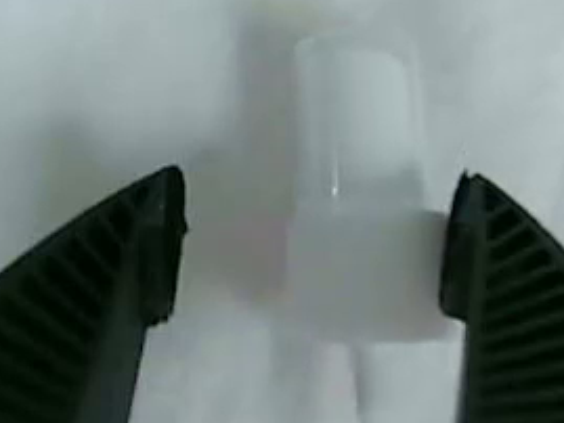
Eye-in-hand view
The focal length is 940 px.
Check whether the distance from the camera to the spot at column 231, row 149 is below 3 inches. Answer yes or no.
No
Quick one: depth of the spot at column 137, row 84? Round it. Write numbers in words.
Six inches
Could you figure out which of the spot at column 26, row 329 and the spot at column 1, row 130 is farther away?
The spot at column 1, row 130
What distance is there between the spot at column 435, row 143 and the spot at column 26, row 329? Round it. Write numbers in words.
Three inches
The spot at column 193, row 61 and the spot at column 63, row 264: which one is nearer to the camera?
The spot at column 63, row 264
